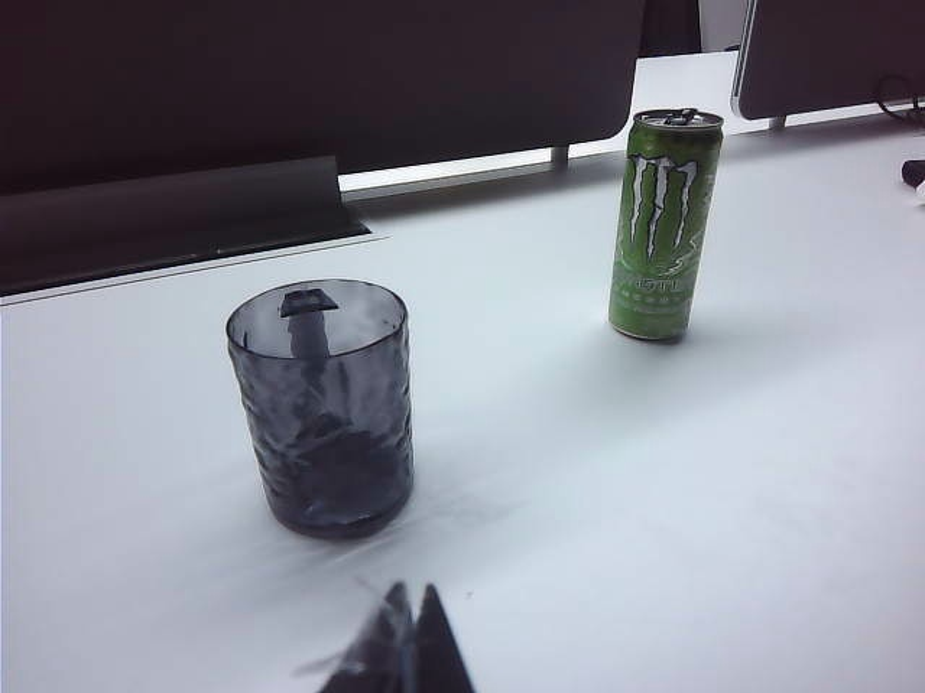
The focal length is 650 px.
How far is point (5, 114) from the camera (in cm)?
55.0
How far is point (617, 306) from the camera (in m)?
0.463
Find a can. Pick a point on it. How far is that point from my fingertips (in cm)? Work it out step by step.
Where the fingertips would meet: pixel (410, 610), depth: about 9.5 cm
Can: pixel (672, 147), depth: about 39.1 cm
Forward = object depth - fingertip depth = 39.1 - 9.5 = 29.6 cm
Right of the fingertips: about 12.7 cm
Down from the fingertips: about -15.7 cm
Total distance = sqrt(forward^2 + right^2 + down^2) = sqrt(29.6^2 + 12.7^2 + (-15.7)^2) = 35.8 cm
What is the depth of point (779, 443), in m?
0.361
